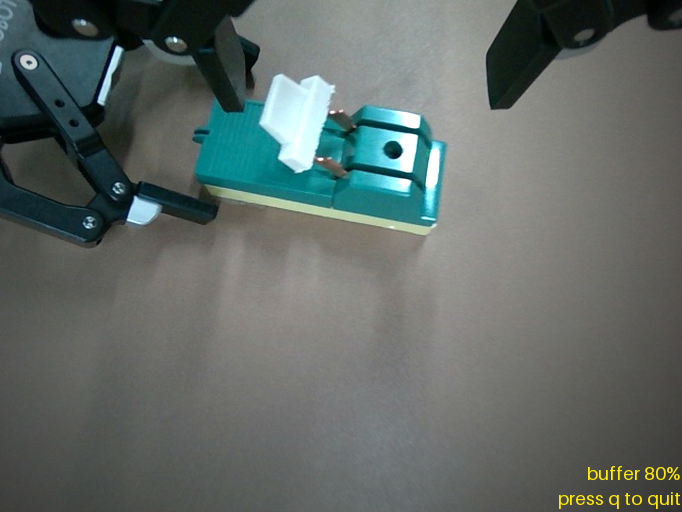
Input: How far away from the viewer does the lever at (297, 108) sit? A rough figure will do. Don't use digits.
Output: Sixteen centimetres.
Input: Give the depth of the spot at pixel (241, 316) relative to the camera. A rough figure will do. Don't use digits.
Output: Twenty-one centimetres.
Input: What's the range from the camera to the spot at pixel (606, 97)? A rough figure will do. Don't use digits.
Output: Twenty-four centimetres.
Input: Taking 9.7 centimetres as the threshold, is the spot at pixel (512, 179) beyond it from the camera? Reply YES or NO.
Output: YES.
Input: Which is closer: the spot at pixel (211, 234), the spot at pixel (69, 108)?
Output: The spot at pixel (69, 108).
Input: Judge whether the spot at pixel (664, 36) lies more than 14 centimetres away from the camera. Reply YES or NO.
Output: YES.
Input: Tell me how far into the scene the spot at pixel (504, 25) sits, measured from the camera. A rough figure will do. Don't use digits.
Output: Thirteen centimetres.
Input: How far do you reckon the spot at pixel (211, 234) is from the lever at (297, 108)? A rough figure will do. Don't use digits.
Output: Nine centimetres.
